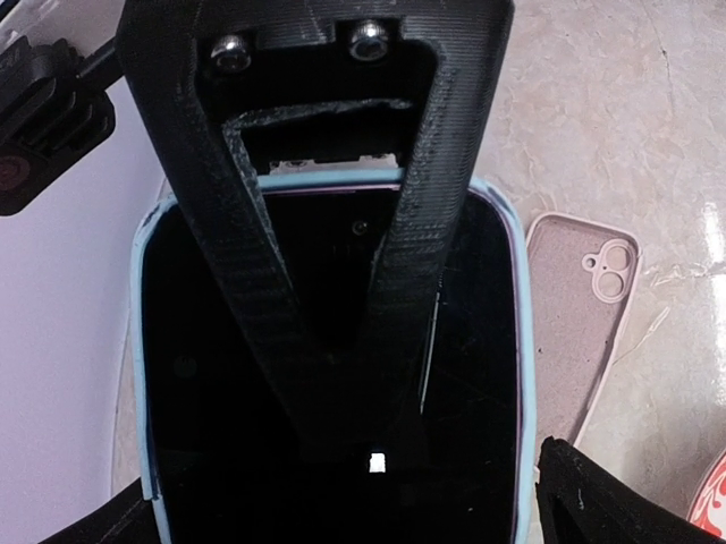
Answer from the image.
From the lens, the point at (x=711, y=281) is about 0.178 meters away.
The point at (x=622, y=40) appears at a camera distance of 0.246 meters.
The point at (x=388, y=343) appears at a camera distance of 0.060 meters.
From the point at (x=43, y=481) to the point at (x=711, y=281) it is 0.695 meters.
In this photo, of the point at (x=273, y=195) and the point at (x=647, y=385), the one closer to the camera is the point at (x=273, y=195).
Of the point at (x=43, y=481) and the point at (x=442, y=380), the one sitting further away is the point at (x=43, y=481).
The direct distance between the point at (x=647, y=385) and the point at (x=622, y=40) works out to 0.271 meters.
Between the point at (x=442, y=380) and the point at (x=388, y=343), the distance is 0.014 meters.
